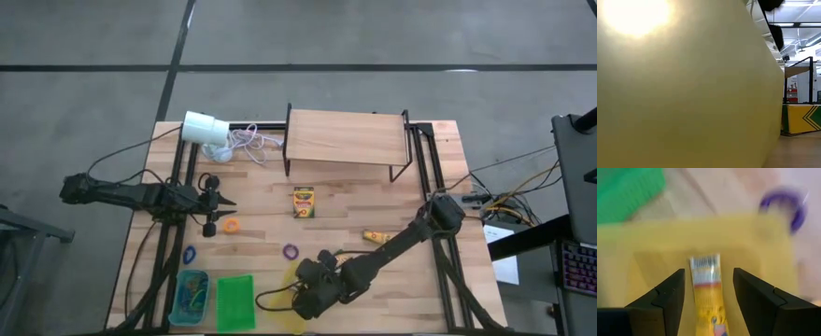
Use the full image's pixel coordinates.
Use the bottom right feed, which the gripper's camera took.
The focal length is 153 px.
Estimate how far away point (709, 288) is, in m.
0.134
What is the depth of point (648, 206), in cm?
21.7
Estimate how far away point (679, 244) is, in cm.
18.9
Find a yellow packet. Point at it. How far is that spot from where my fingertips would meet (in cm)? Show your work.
Where the fingertips would meet: pixel (712, 277), depth ~ 10.9 cm
Yellow packet: pixel (707, 292), depth ~ 13.4 cm
Forward = object depth - fingertip depth = 13.4 - 10.9 = 2.5 cm
Right of the fingertips ~ -0.2 cm
Down from the fingertips ~ 1.7 cm
Distance = sqrt(forward**2 + right**2 + down**2) = sqrt(2.5**2 + (-0.2)**2 + 1.7**2) = 3.0 cm
